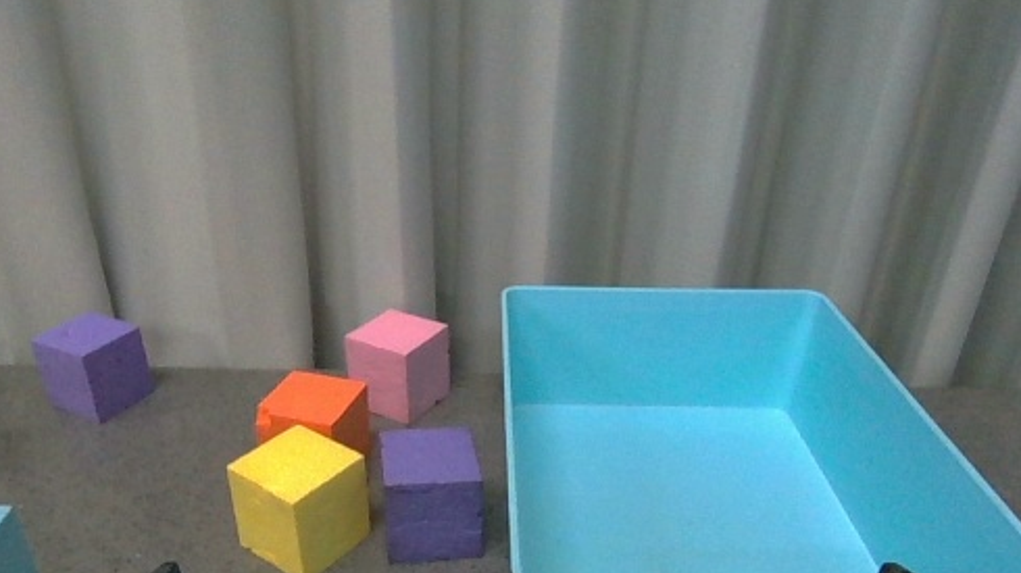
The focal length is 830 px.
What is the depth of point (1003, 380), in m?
0.74
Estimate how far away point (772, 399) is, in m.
0.66
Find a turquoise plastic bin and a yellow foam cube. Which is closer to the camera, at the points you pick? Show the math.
Turquoise plastic bin: pixel (721, 463), depth ≈ 59.7 cm
Yellow foam cube: pixel (301, 484), depth ≈ 47.6 cm
Depths: 47.6 < 59.7
Closer: yellow foam cube
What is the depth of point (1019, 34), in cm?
59.8
